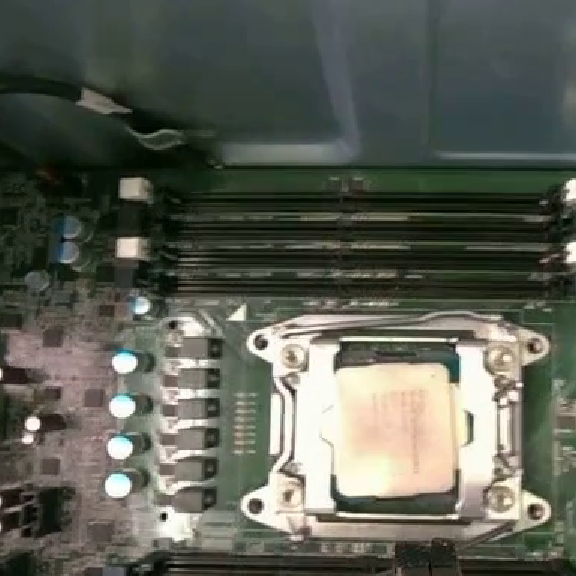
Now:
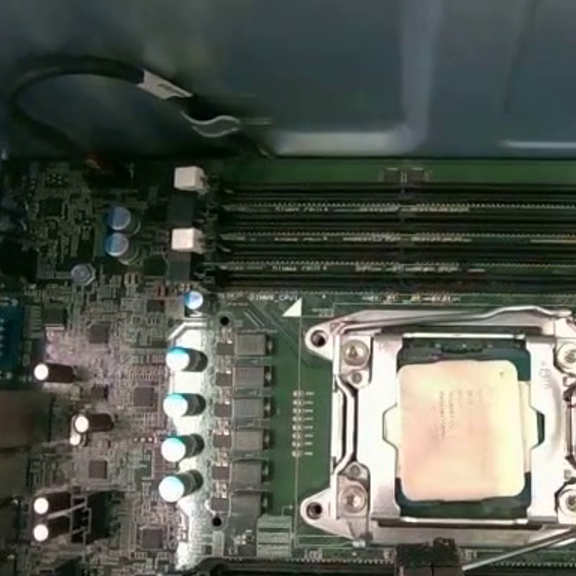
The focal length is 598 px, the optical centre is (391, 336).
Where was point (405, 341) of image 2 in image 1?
[343, 344]
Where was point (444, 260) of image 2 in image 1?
[383, 266]
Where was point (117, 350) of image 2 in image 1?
[70, 353]
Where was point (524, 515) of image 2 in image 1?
[453, 511]
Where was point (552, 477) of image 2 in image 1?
[481, 475]
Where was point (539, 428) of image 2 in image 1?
[468, 428]
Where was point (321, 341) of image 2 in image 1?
[264, 344]
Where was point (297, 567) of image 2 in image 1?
[240, 560]
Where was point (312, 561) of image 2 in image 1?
[254, 555]
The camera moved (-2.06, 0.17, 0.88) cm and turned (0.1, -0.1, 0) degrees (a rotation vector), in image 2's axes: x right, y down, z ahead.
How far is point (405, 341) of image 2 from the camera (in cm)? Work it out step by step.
Match in image 1: (343, 344)
Lens distortion: small
Corrected for the turn = (343, 344) rotated by (-0.1, 0.1, 0) degrees = (344, 345)
Parallax in x = 344 - 405 = -61 px
Pixels from centre = 344 - 391 = -47 px
Depth = (focal length × move right - pixels from centre × move ahead) / parallax = (598 × (-2.06) - (-47) × 0.88) / (-61) = (-1231.88 - (-41.36)) / (-61) = -1190.52 / (-61) = 19.5 cm
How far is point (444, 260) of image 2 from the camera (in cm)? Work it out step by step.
Match in image 1: (383, 266)
Lens distortion: small
Corrected for the turn = (383, 266) rotated by (-0.1, 0.1, 0) degrees = (384, 267)
Parallax in x = 384 - 444 = -60 px
Pixels from centre = 384 - 391 = -7 px
Depth = (focal length × move right - pixels from centre × move ahead) / parallax = (598 × (-2.06) - (-7) × 0.88) / (-60) = (-1231.88 - (-6.16)) / (-60) = -1225.72 / (-60) = 20.4 cm
